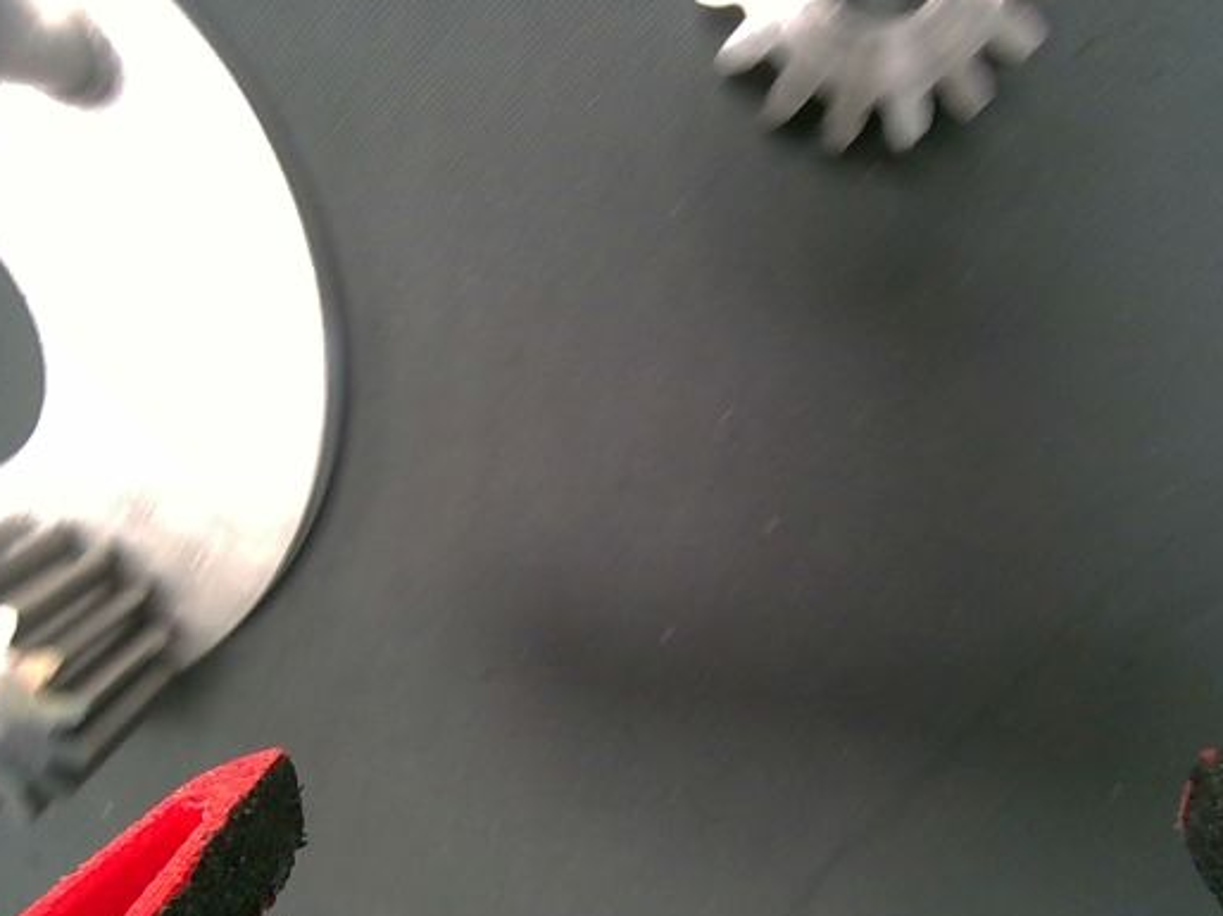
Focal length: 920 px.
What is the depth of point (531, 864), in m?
0.188
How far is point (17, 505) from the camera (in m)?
0.150
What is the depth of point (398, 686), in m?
0.170
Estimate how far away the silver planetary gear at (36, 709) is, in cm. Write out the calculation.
Actual span: about 4.5 cm
Endpoints: (36, 529), (36, 812)
Apparent span = 812 - 529 = 283 px
Depth = focal length * actual span / apparent span = 920 * 4.5 / 283 = 14.6 cm
